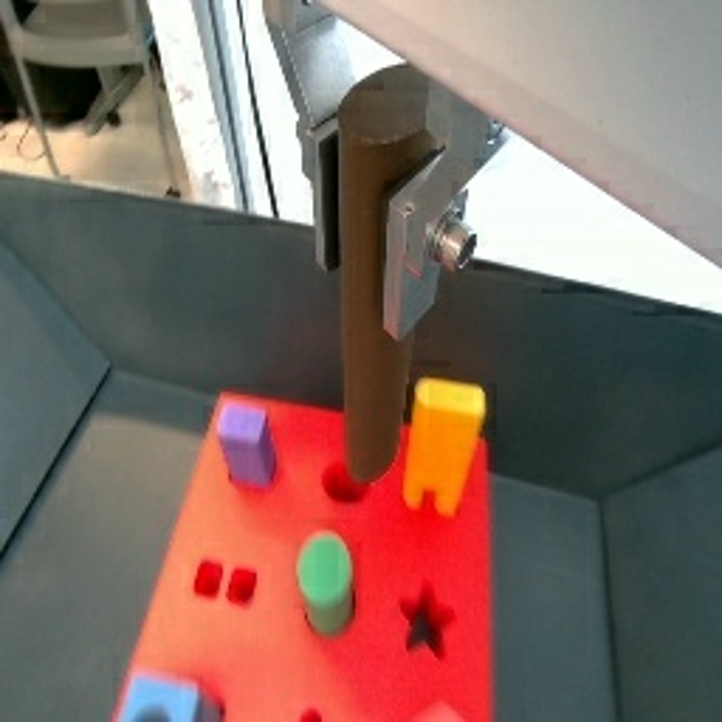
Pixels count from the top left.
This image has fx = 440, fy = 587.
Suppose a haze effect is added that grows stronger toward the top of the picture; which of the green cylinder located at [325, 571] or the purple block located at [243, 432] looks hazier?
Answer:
the purple block
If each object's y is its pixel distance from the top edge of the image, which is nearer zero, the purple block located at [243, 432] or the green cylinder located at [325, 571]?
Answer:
the purple block
